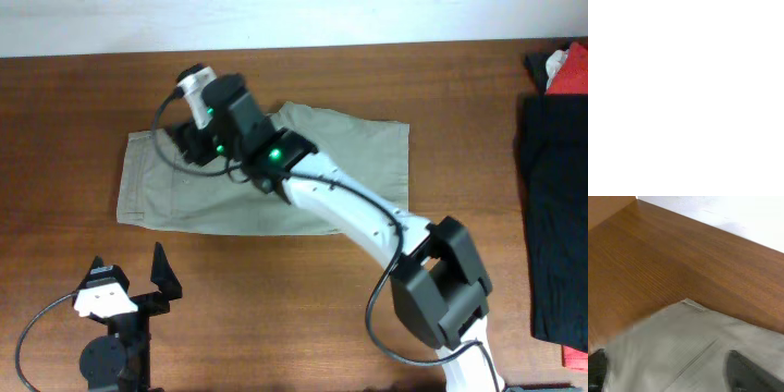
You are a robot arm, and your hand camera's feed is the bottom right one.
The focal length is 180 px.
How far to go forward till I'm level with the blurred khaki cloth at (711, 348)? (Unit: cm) 16.4
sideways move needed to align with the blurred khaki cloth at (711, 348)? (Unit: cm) right by 7.7
